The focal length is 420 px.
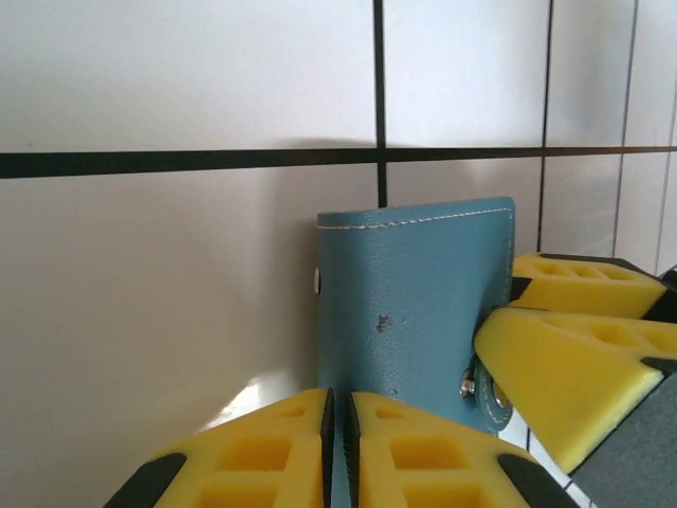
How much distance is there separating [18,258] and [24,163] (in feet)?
0.052

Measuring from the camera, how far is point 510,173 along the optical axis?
165 mm

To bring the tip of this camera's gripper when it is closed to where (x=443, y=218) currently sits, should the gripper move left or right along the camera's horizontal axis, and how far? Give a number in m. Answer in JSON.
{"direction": "right", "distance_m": 0.024}

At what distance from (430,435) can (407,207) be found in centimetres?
4.7

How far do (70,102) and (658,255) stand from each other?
0.392 m

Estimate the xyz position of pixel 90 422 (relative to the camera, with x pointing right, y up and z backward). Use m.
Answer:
(-0.047, -0.032, -0.079)

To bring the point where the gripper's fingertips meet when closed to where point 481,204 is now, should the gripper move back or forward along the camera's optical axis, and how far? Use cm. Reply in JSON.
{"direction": "forward", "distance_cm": 1.8}

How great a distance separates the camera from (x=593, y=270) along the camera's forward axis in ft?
0.478

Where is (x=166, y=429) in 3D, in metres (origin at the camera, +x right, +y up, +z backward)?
(-0.036, -0.037, -0.089)

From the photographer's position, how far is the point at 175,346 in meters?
0.088

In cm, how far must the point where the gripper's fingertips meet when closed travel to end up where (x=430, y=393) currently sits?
2.8

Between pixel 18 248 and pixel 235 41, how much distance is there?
0.187 ft

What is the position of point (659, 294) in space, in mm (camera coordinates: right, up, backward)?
(106, -13, -136)

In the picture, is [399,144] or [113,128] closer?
[113,128]

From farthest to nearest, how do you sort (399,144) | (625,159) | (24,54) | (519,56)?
(625,159)
(519,56)
(399,144)
(24,54)

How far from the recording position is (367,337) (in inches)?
3.55

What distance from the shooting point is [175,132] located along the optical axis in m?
0.082

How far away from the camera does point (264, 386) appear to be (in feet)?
0.341

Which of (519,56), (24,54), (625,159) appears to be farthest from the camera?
(625,159)

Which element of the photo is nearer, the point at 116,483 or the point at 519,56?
the point at 116,483

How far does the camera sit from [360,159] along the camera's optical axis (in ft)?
0.374

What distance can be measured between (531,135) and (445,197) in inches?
2.42

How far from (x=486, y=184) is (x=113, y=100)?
0.410ft

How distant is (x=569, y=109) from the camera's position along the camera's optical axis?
19.1 centimetres

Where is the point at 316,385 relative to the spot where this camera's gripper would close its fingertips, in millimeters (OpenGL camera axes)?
(-7, -1, -19)

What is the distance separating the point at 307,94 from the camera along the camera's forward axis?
0.100 meters
